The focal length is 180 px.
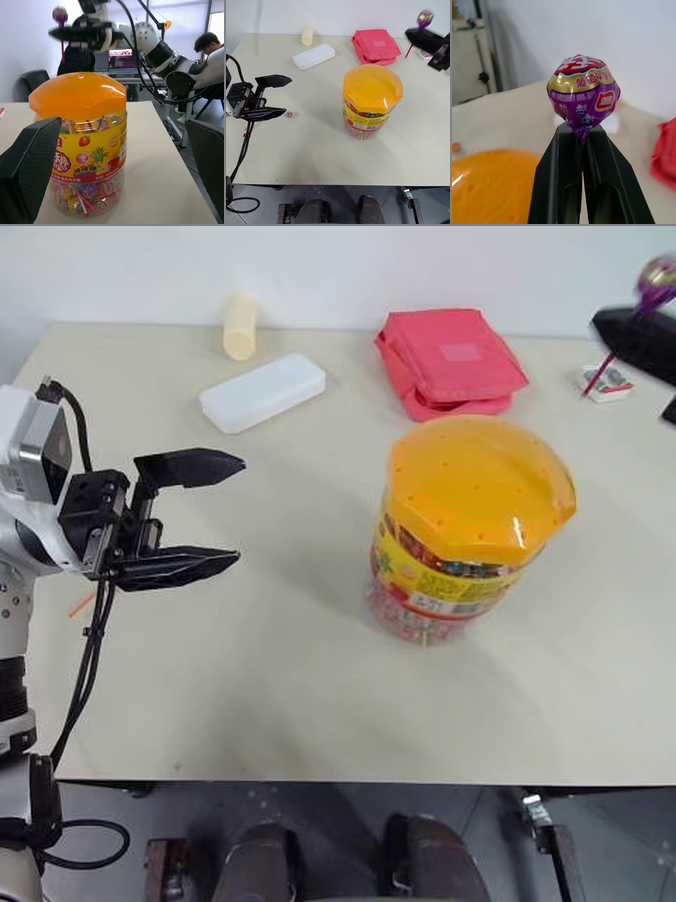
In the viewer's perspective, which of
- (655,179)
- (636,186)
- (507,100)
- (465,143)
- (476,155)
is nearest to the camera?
(636,186)

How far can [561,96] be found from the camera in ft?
0.24

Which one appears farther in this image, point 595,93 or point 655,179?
point 655,179

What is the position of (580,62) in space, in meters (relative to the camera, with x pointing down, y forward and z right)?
(-0.021, 0.078, 0.007)

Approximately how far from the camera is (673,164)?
381 millimetres

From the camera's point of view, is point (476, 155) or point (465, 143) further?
point (465, 143)

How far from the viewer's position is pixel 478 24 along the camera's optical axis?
100.1 cm

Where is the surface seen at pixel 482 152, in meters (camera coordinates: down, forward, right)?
(0.039, 0.176, -0.079)

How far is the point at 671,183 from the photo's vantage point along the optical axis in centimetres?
37.0

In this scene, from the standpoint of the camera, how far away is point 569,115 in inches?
2.91

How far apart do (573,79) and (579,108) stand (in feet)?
0.04

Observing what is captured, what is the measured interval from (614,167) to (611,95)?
0.03 meters

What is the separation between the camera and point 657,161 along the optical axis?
41.0 centimetres

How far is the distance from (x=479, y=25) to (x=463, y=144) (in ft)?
2.52

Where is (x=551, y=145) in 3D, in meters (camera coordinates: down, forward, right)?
(0.014, 0.075, -0.005)

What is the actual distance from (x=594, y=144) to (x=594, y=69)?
30 millimetres

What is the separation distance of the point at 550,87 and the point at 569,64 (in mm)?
13

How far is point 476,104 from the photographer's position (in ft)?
2.56

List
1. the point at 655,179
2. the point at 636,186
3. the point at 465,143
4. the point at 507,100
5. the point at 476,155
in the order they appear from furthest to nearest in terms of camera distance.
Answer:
1. the point at 507,100
2. the point at 465,143
3. the point at 655,179
4. the point at 476,155
5. the point at 636,186

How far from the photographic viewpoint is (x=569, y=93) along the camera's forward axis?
7.1 centimetres

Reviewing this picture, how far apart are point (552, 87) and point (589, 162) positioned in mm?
33

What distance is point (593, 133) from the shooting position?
79 millimetres

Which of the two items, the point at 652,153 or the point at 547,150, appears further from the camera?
the point at 652,153
